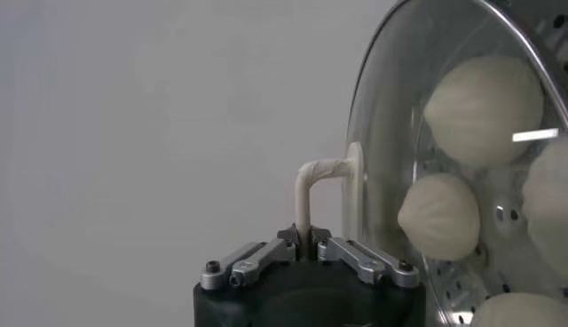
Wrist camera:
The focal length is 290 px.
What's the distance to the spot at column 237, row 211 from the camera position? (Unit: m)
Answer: 0.537
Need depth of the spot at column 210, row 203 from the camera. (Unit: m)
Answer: 0.535
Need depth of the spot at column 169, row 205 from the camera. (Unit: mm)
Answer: 524
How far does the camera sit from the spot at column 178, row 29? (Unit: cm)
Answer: 57.8
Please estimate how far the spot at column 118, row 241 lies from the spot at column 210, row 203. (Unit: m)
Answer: 0.177
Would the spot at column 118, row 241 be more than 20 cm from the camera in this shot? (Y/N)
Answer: Y
